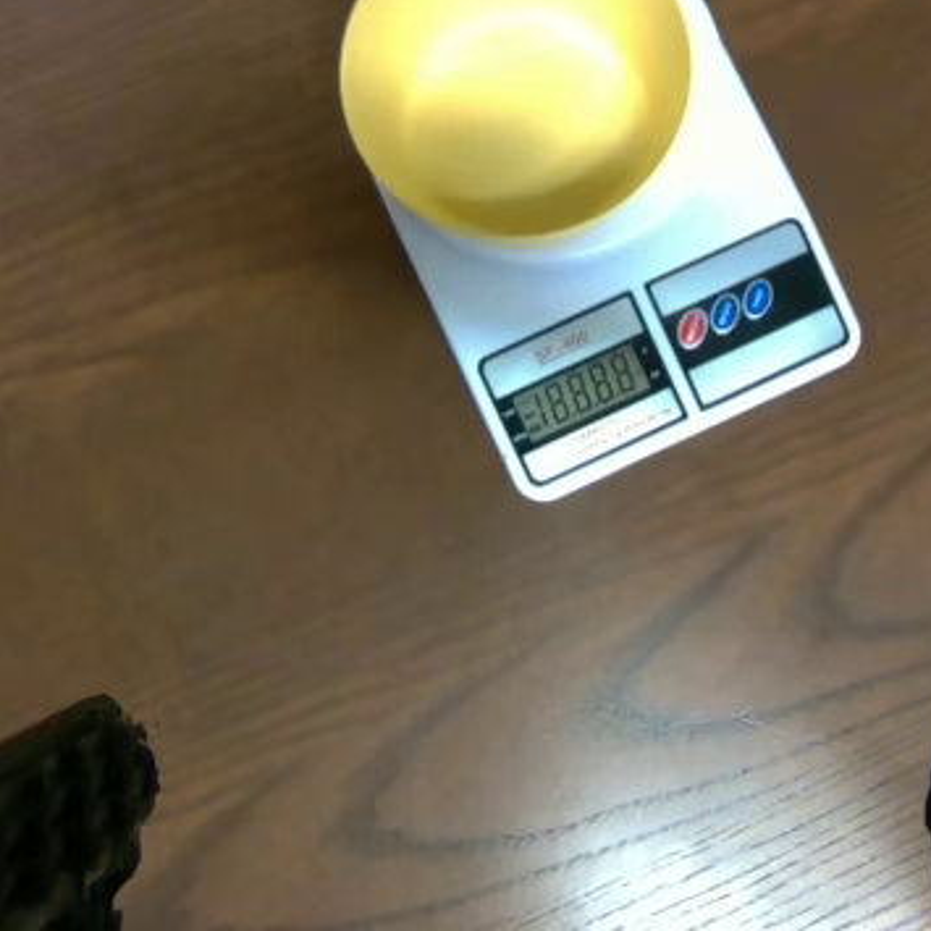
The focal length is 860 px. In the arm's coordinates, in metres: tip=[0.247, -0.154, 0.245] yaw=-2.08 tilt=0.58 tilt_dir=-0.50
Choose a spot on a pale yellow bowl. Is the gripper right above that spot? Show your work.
Pale yellow bowl: at (517, 87)
Where the gripper would land: (550, 618)
Error right in the picture ≈ -0.014 m
Error up in the picture ≈ 0.202 m
Picture right, in the arm's axes = (cos(yaw), sin(yaw)) = (cos(-2.08), sin(-2.08)) = (-0.487, -0.873)
Picture up, in the arm's axes = (-sin(yaw), cos(yaw)) = (0.873, -0.487)
Move = error right * picture right + error up * picture up = -0.014 * (-0.487, -0.873) + 0.202 * (0.873, -0.487) = (0.183, -0.086) m
Target = tip + move = (0.247, -0.154) + (0.183, -0.086) = (0.430, -0.240) m
Length of the move = sqrt(0.183^2 + (-0.086)^2) = 0.202 m
Lined up (within 0.02 m)? 0.202 >= 0.02, so no
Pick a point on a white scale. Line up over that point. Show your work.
White scale: at (638, 329)
Where the gripper would land: (550, 618)
Error right in the picture ≈ 0.033 m
Error up in the picture ≈ 0.115 m
Picture right, in the arm's axes = (cos(yaw), sin(yaw)) = (cos(-2.08), sin(-2.08)) = (-0.487, -0.873)
Picture up, in the arm's axes = (-sin(yaw), cos(yaw)) = (0.873, -0.487)
Move = error right * picture right + error up * picture up = 0.033 * (-0.487, -0.873) + 0.115 * (0.873, -0.487) = (0.084, -0.085) m
Target = tip + move = (0.247, -0.154) + (0.084, -0.085) = (0.331, -0.239) m
Length of the move = sqrt(0.084^2 + (-0.085)^2) = 0.120 m
Lined up before the move (within 0.02 m)? 0.120 >= 0.02, so no
